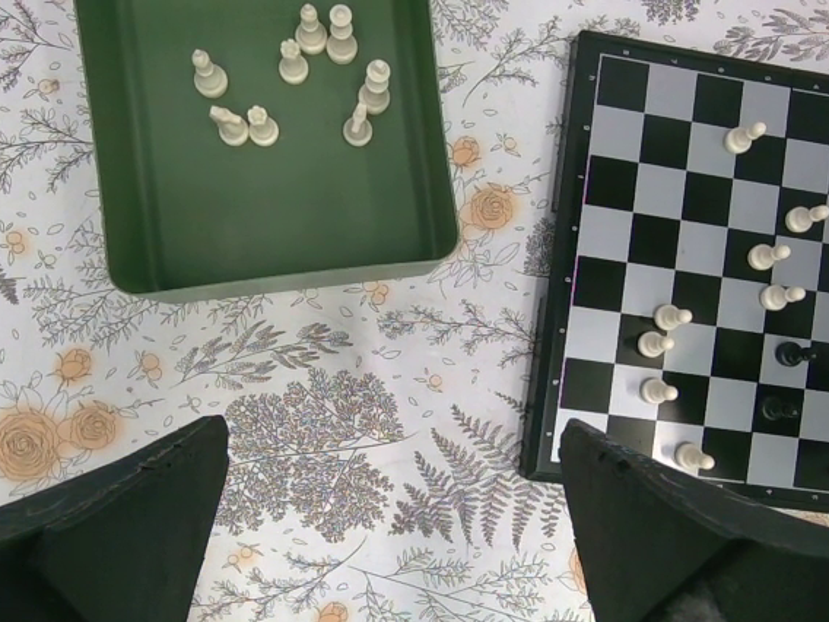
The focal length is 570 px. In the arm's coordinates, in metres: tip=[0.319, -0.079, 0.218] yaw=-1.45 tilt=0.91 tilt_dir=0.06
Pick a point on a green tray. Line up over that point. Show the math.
Green tray: at (148, 219)
Going straight down, the gripper lands at: (365, 399)
Gap right in the picture ≈ -0.133 m
Gap up in the picture ≈ 0.107 m
Picture right, in the arm's axes = (cos(yaw), sin(yaw)) = (cos(-1.45), sin(-1.45)) = (0.121, -0.993)
Picture up, in the arm's axes = (-sin(yaw), cos(yaw)) = (0.993, 0.121)
Move = gap right × picture right + gap up × picture up = -0.133 × (0.121, -0.993) + 0.107 × (0.993, 0.121) = (0.090, 0.145) m
Target = tip + move = (0.319, -0.079) + (0.090, 0.145) = (0.409, 0.066) m
Distance to move = √(0.090² + 0.145²) = 0.171 m
Lined up already (within 0.02 m)? 0.171 ≥ 0.02, so no
